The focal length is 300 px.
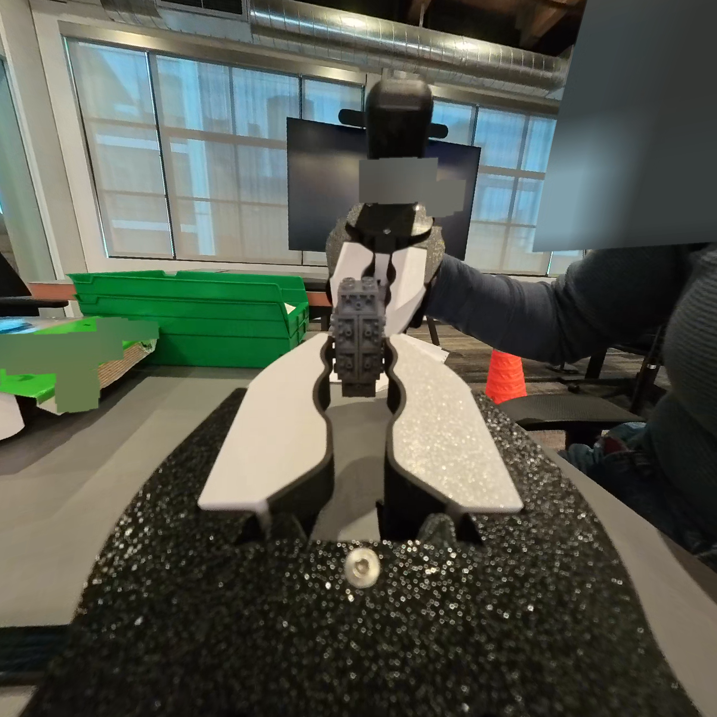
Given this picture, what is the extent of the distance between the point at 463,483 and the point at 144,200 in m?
4.567

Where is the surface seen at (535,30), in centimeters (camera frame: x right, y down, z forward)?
(177.9, -330.5, 302.7)

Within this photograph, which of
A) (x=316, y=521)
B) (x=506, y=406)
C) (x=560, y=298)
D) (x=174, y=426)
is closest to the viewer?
(x=316, y=521)

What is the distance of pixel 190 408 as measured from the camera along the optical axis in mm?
332

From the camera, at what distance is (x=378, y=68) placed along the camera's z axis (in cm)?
338.3

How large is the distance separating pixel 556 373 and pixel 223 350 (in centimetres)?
280.8

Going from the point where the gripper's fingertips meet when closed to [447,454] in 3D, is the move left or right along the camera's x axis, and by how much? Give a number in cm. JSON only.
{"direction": "right", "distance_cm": 2.2}

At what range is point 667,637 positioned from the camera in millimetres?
143

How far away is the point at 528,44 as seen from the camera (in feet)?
10.663

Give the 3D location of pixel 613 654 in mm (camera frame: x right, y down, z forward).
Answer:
(35, 41, 41)

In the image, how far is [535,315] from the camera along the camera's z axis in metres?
0.379

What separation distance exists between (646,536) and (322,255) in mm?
4043

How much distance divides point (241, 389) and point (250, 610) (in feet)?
0.196

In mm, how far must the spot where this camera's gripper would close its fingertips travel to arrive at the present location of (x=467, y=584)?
107

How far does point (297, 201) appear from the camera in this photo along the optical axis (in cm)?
249.7

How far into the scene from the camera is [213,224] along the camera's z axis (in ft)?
11.967

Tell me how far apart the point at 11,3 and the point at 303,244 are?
323.9 cm

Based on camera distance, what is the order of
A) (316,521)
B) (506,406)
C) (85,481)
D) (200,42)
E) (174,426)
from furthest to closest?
(200,42) → (506,406) → (174,426) → (85,481) → (316,521)

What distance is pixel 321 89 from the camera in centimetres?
347.5

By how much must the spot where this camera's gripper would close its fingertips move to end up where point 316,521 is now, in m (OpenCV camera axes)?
(-0.027, 0.115, 0.052)

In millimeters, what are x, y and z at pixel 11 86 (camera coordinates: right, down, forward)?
(-3064, -2395, 2652)

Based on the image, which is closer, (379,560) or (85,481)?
(379,560)

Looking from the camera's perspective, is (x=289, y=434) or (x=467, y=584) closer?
(x=467, y=584)

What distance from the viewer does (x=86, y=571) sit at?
158 mm

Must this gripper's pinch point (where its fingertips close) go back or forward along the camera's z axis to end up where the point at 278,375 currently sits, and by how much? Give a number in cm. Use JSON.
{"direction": "back", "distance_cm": 4.4}

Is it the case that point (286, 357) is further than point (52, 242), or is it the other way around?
point (52, 242)

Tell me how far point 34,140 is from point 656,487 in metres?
4.681
